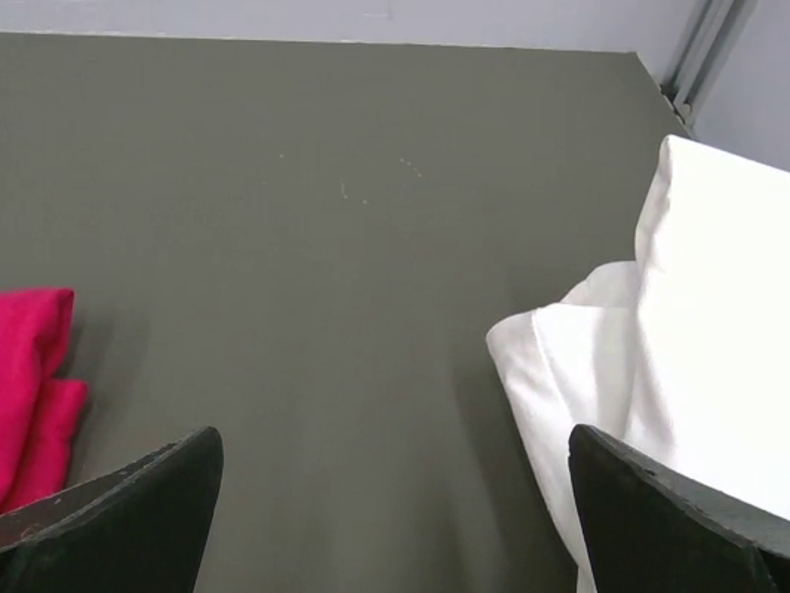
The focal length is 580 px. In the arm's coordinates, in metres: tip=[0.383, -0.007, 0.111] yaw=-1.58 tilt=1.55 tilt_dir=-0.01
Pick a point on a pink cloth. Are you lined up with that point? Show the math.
Pink cloth: at (6, 418)
Spot straight below the gripper: (382, 567)
Gap right in the picture ≈ -0.144 m
Gap up in the picture ≈ 0.043 m
Picture right, in the arm's axes = (cos(yaw), sin(yaw)) = (cos(-1.58), sin(-1.58)) = (-0.009, -1.000)
Picture up, in the arm's axes = (-sin(yaw), cos(yaw)) = (1.000, -0.009)
Move = gap right × picture right + gap up × picture up = -0.144 × (-0.009, -1.000) + 0.043 × (1.000, -0.009) = (0.044, 0.144) m
New position = tip + move = (0.383, -0.007) + (0.044, 0.144) = (0.427, 0.137) m
Length of the move = √(0.044² + 0.144²) = 0.151 m
Lined up (within 0.02 m)? 0.151 ≥ 0.02, so no
